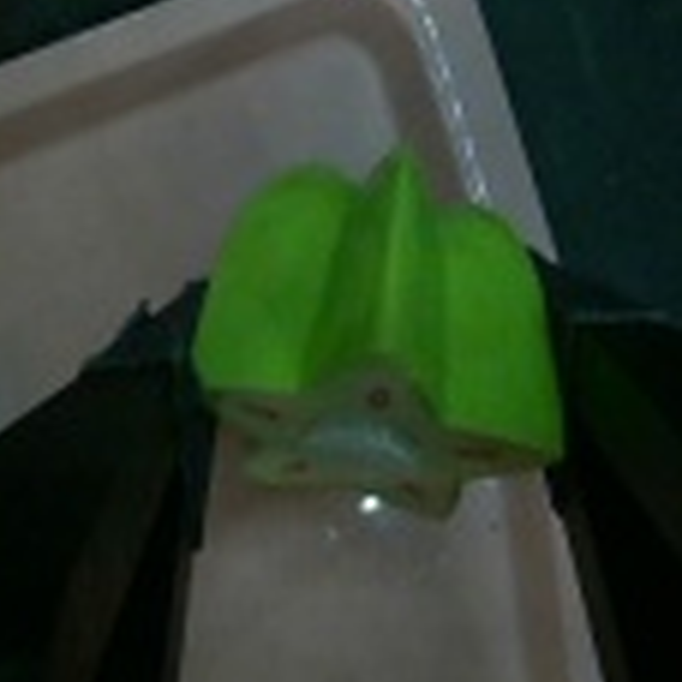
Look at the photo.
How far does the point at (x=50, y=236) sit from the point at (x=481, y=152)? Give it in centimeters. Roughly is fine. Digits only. 8
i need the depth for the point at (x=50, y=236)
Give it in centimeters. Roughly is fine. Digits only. 17
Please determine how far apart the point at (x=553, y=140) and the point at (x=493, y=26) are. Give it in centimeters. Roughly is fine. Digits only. 2
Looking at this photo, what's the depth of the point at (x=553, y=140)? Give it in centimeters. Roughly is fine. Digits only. 18
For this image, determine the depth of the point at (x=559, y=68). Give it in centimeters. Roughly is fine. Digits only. 18
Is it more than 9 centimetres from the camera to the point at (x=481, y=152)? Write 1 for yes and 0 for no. 1
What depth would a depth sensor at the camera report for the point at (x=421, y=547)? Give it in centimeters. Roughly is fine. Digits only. 19
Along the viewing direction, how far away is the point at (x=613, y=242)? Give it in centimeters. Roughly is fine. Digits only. 19
